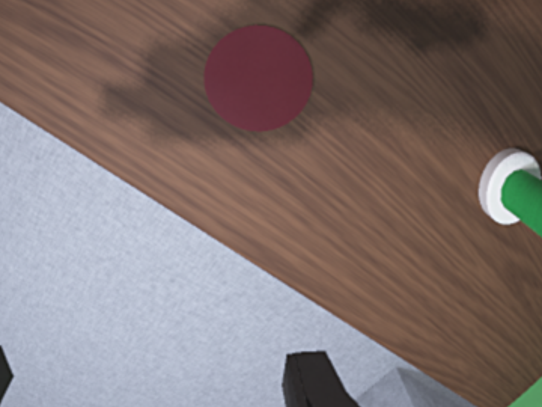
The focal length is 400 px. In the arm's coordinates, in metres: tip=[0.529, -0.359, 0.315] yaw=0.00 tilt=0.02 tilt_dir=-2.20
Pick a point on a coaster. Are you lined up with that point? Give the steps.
Coaster: pixel (258, 79)
Where the gripper would land: (193, 136)
Offset right in the picture ≈ 0.059 m
Offset up in the picture ≈ 0.055 m
Picture right, in the arm's axes = (cos(yaw), sin(yaw)) = (cos(0.00), sin(0.00)) = (1.000, 0.000)
Picture up, in the arm's axes = (-sin(yaw), cos(yaw)) = (0.000, 1.000)
Move = offset right × picture right + offset up × picture up = 0.059 × (1.000, 0.000) + 0.055 × (0.000, 1.000) = (0.059, 0.055) m
New position = tip + move = (0.529, -0.359) + (0.059, 0.055) = (0.588, -0.304) m
Length of the move = √(0.059² + 0.055²) = 0.081 m
Lined up (within 0.02 m)? 0.081 ≥ 0.02, so no
